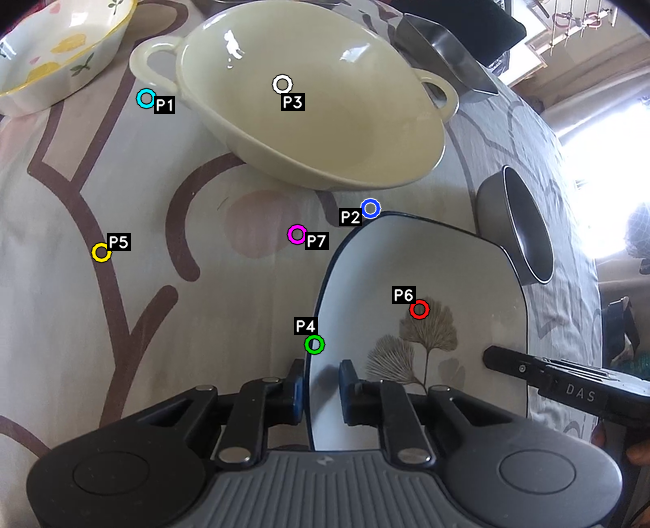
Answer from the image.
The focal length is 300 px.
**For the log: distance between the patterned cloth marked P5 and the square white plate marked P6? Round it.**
Roughly 20 cm.

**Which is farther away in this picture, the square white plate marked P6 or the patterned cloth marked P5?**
The square white plate, I'd say.

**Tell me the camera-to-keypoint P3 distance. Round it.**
19 cm from the camera.

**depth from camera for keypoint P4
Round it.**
The depth is 14 cm.

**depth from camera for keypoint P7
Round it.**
Close to 18 cm.

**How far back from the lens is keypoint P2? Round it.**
It's about 21 cm away.

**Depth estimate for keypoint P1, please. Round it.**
15 cm.

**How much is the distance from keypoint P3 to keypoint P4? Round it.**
About 20 cm.

